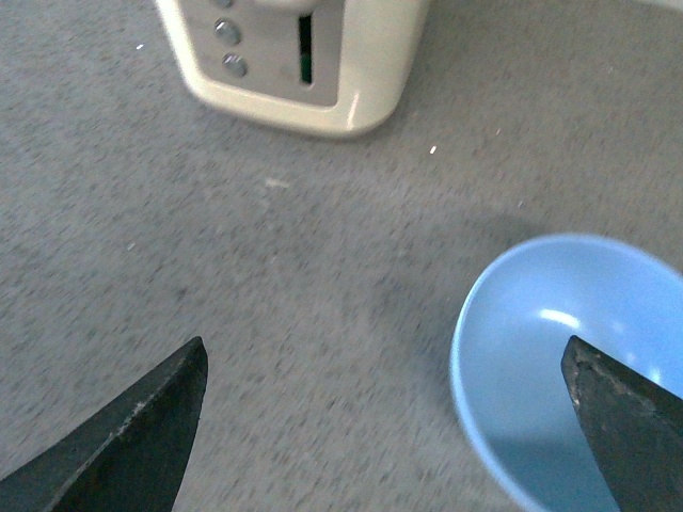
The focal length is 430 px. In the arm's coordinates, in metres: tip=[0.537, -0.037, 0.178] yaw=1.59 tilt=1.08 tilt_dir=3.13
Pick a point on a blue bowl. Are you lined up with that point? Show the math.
Blue bowl: at (556, 287)
Spot straight below the gripper: (334, 444)
Offset right in the image: about 0.119 m
Offset up in the image: about 0.078 m
Image right, in the arm's axes = (cos(yaw), sin(yaw)) = (cos(1.59), sin(1.59)) = (-0.019, 1.000)
Image up, in the arm's axes = (-sin(yaw), cos(yaw)) = (-1.000, -0.019)
Move = offset right * image right + offset up * image up = 0.119 * (-0.019, 1.000) + 0.078 * (-1.000, -0.019) = (-0.080, 0.118) m
Goal = tip + move = (0.537, -0.037) + (-0.080, 0.118) = (0.457, 0.081) m
Length of the move = sqrt((-0.080)^2 + 0.118^2) = 0.143 m
Lined up (within 0.02 m)? 0.143 >= 0.02, so no
